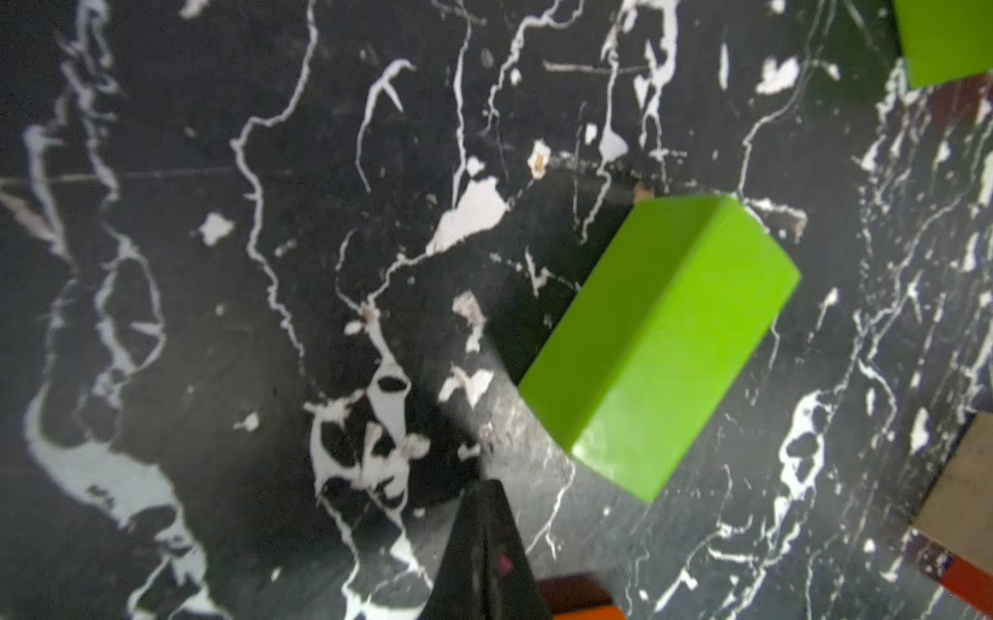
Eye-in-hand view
Operator: Which side would I find the loose green block seen at (658,349) on relative to my fingers, left or right?
[A] right
[B] left
Robot: [A] right
Operator: As viewed from the wrist camera, by how much is the loose green block seen at (658,349) above or below the gripper's line?
[A] up by 2 inches
[B] down by 2 inches
Robot: [A] up by 2 inches
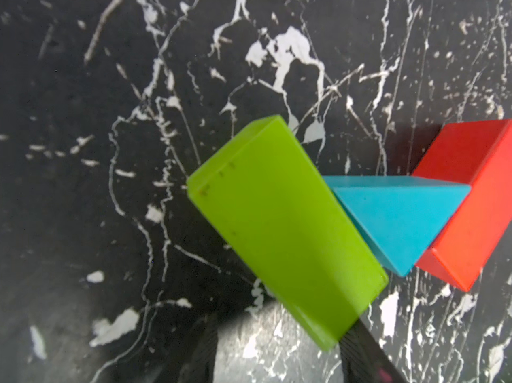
Operator: Which side would I find the teal triangle seen at (400,222) on relative to my fingers, left or right?
[A] right
[B] left
Robot: [A] right
Operator: As viewed from the wrist camera, by how much is the green bar seen at (284,230) above or below the gripper's line?
[A] up by 2 inches
[B] down by 2 inches
Robot: [A] up by 2 inches
